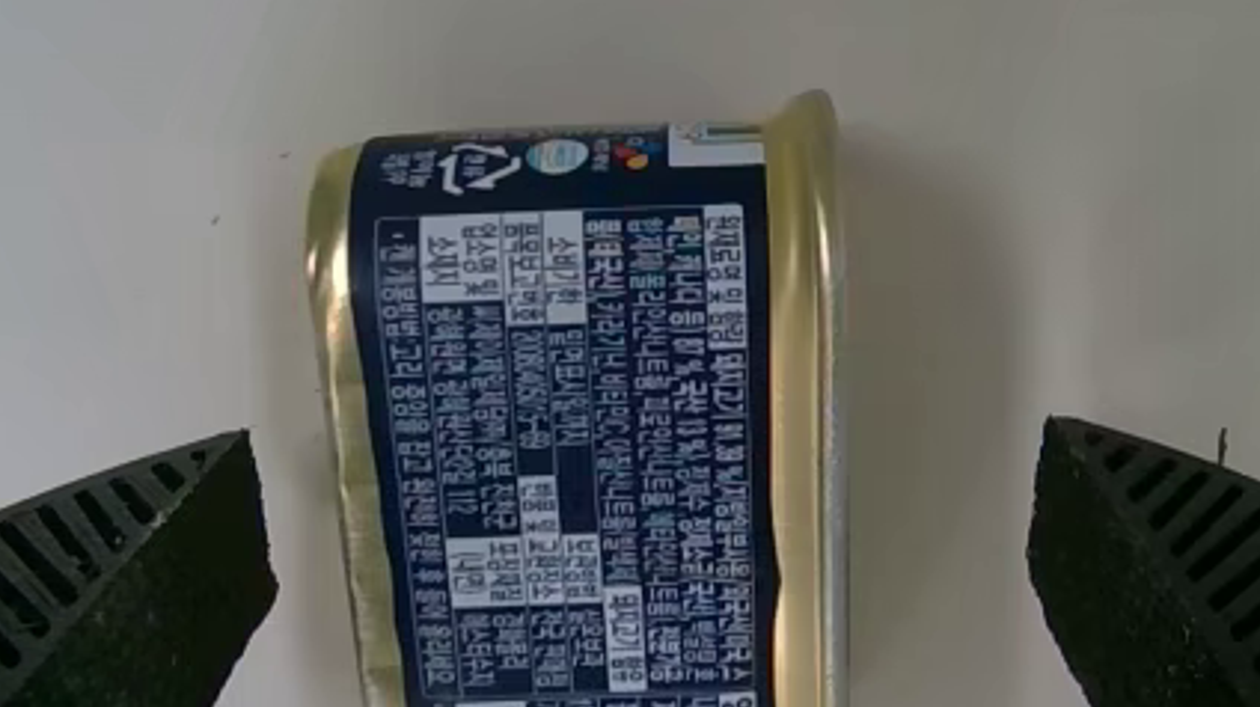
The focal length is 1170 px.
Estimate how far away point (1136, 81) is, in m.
0.16
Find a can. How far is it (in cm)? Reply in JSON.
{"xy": [583, 325], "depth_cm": 11.2}
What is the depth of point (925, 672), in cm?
18.5
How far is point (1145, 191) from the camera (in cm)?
16.7
